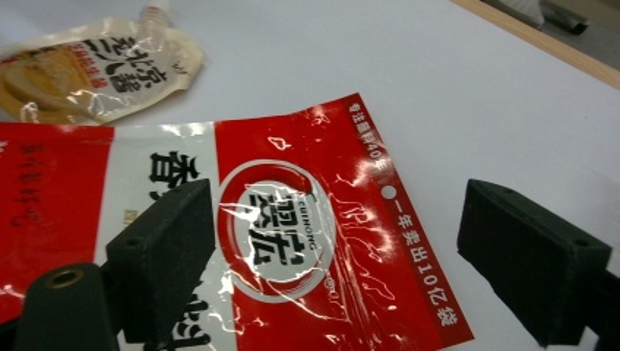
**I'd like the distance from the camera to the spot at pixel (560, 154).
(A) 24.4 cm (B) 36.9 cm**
A

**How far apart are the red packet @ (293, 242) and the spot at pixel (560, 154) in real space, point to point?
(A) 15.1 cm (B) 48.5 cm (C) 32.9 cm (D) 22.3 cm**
D

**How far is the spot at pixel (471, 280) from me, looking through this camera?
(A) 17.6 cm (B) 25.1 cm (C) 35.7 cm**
A

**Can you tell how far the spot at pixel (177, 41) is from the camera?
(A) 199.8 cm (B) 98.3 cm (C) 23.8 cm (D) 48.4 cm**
C

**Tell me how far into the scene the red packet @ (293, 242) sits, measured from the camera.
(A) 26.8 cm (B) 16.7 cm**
B

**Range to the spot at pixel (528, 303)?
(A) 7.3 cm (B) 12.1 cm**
A

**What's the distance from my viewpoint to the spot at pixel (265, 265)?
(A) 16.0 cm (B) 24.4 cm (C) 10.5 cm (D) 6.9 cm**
A

